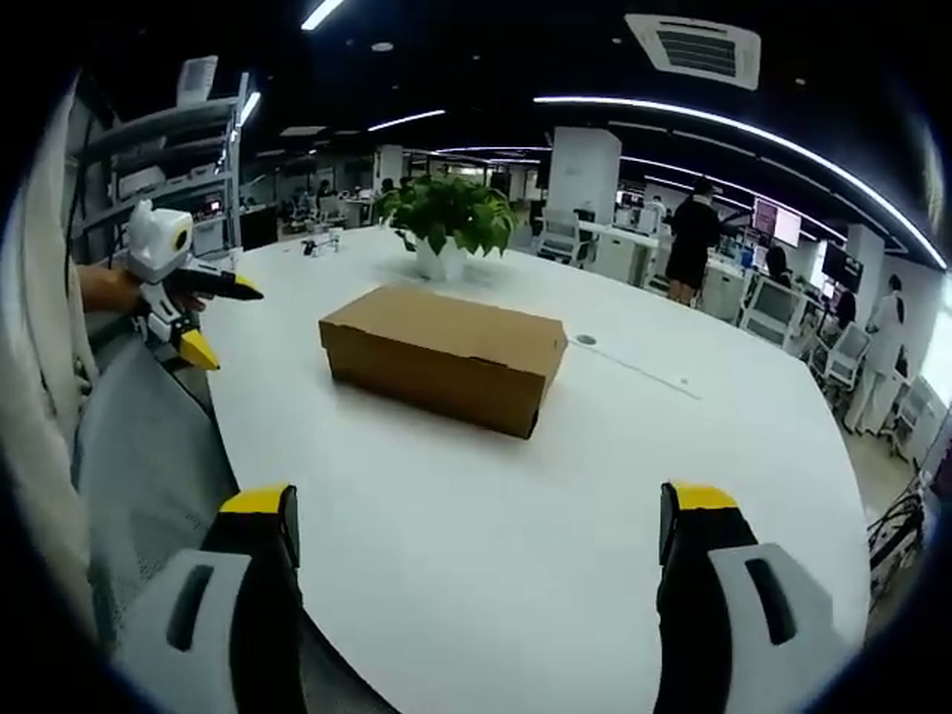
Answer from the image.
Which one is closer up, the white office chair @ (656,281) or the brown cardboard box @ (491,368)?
Looks like the brown cardboard box.
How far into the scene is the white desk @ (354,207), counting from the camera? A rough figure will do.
Close to 543 cm.
